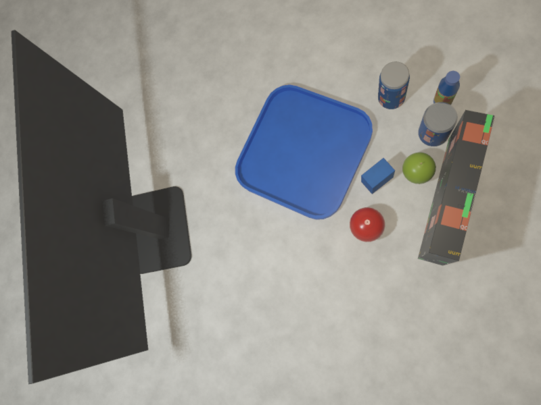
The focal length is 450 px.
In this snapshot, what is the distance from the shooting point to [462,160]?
0.907 m

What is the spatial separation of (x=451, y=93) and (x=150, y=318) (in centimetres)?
93.4

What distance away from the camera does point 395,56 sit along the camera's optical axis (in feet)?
3.857

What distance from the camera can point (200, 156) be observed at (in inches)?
48.64

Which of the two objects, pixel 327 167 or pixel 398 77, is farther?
pixel 327 167

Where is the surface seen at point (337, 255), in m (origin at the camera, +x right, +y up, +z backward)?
(0.167, -0.132, -1.111)

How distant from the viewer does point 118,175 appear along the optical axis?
3.462ft

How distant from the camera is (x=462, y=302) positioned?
103.4 cm

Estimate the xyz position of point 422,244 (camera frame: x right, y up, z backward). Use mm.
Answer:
(357, -99, -1051)

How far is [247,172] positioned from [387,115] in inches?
15.41

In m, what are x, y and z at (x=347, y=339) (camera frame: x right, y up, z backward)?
(0.185, -0.327, -1.070)

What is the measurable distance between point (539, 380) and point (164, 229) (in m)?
0.946

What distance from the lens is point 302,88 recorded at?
118.6 cm

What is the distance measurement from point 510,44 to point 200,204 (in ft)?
2.926

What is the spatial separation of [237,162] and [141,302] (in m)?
0.425

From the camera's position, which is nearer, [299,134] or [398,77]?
[398,77]

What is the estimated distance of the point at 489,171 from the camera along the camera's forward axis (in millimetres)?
1075

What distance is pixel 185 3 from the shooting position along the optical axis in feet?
4.389

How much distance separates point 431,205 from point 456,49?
0.415m

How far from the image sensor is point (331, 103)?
118.1cm

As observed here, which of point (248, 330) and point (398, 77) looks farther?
point (248, 330)
